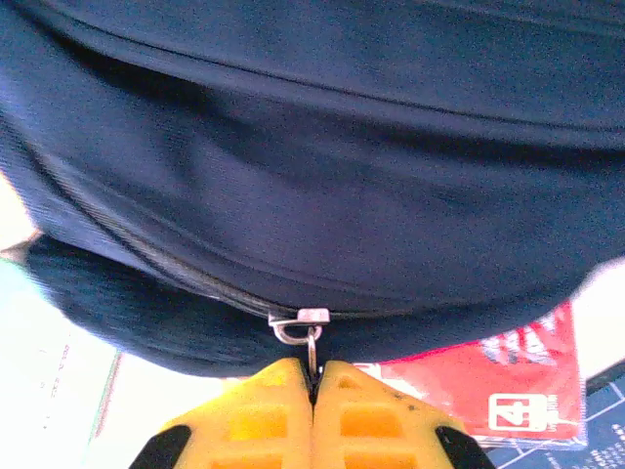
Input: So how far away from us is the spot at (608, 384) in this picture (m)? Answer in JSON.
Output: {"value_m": 0.164}
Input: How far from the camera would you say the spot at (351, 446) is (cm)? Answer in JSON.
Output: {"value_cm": 5.8}
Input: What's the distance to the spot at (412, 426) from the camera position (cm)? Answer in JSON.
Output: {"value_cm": 6.3}
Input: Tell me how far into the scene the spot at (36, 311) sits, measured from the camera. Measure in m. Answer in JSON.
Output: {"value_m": 0.203}
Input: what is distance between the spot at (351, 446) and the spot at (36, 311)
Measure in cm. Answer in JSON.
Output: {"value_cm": 21.1}
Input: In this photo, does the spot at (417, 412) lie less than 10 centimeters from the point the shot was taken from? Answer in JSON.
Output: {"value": true}
